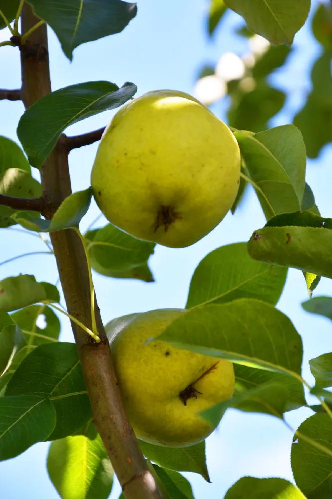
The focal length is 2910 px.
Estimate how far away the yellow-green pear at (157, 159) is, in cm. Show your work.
Edges: (167, 90), (167, 247)
Physical span ≈ 7.0 cm
Span in the image = 247 − 90 = 157 px
Depth = focal length × physical span ÷ span in the image = 2910 × 7.0 ÷ 157 = 129.7 cm
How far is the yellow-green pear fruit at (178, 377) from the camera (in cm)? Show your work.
Edges: (170, 308), (170, 446)
Physical span ≈ 6.3 cm
Span in the image = 446 − 308 = 138 px
Depth = focal length × physical span ÷ span in the image = 2910 × 6.3 ÷ 138 = 132.8 cm
